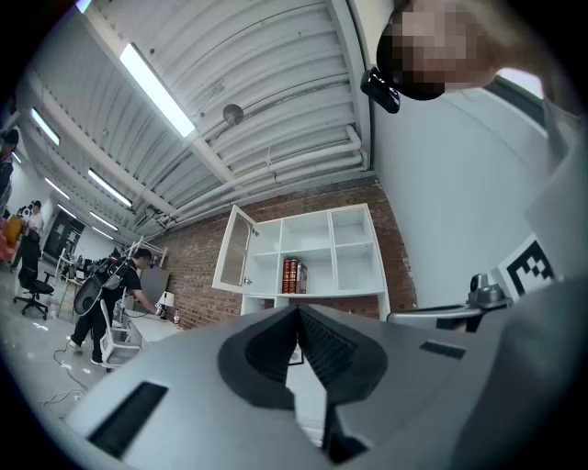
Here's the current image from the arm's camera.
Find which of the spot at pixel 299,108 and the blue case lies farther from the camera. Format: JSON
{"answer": null}

